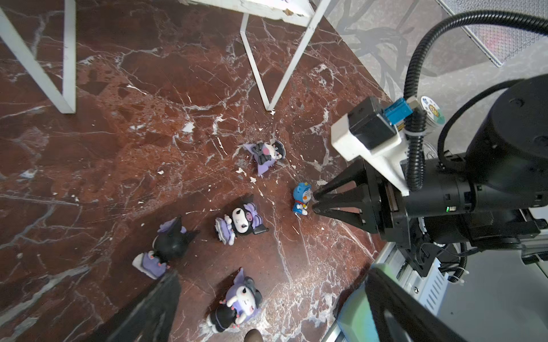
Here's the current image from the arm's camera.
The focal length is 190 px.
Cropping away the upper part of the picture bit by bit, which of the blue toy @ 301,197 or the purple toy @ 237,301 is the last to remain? the purple toy
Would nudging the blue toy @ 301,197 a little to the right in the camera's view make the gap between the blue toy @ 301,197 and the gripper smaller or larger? larger
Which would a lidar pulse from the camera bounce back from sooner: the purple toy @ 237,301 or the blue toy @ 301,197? the purple toy
